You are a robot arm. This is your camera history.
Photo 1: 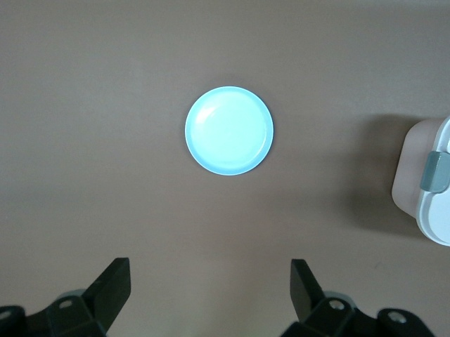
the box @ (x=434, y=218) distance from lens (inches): 17.3
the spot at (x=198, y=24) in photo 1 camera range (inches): 22.0
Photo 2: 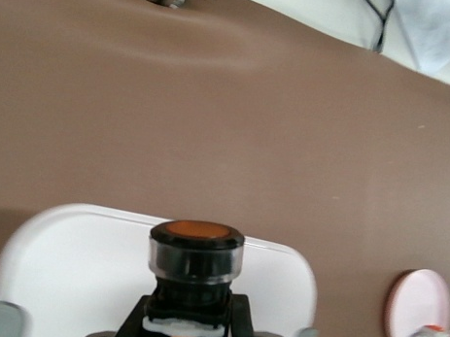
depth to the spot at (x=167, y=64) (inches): 20.6
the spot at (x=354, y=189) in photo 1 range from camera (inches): 23.4
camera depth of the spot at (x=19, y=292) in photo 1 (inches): 26.8
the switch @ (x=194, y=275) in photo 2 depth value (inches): 4.9
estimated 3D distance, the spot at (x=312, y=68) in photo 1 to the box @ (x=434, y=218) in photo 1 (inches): 14.0
